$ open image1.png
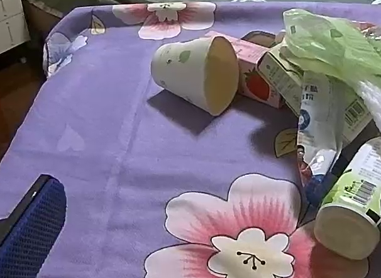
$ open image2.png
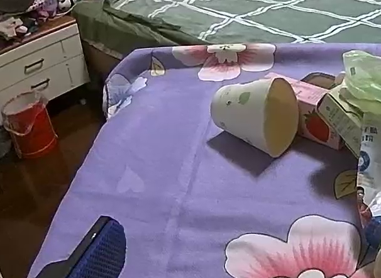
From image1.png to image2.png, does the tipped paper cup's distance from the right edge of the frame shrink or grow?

shrink

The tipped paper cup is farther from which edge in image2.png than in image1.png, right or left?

left

